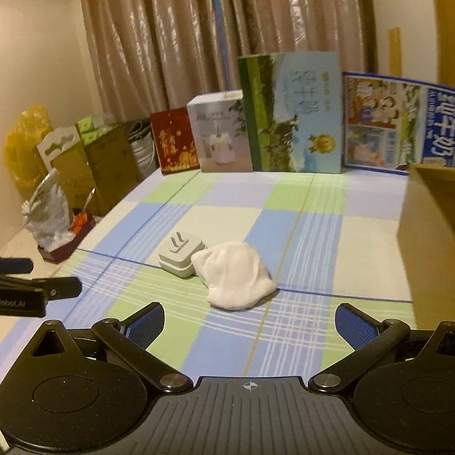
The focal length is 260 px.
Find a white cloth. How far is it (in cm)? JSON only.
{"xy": [232, 269], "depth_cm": 31.8}
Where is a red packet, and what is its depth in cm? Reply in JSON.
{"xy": [172, 130], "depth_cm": 57.7}
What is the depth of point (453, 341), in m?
0.07
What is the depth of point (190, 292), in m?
0.34
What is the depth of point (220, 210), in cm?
48.9
